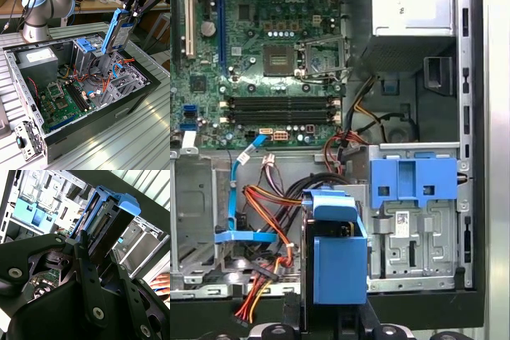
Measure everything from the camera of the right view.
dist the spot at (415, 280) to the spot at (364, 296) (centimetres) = 21.1
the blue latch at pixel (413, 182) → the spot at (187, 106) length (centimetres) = 30.7
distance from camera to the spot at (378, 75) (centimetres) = 45.4
